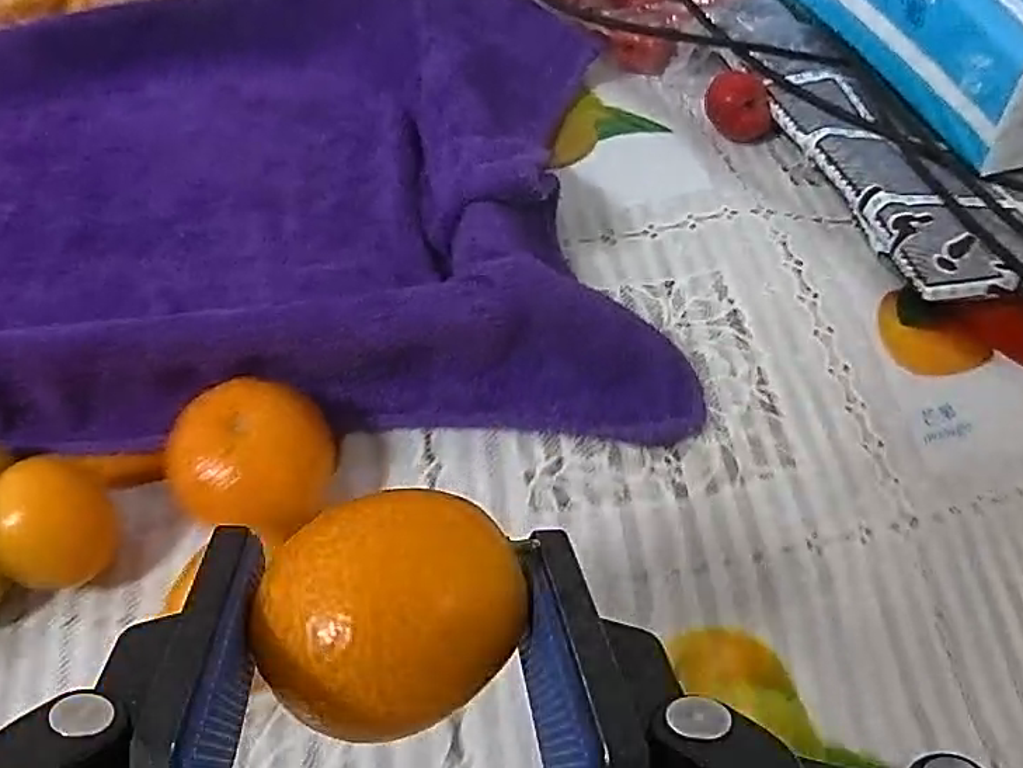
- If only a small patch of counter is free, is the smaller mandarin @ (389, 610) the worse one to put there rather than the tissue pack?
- no
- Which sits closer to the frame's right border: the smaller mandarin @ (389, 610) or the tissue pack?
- the tissue pack
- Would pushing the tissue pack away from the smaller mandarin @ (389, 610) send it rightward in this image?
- yes
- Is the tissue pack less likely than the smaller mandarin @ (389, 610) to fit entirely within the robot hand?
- yes
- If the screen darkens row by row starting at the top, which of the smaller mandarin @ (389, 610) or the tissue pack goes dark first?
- the tissue pack
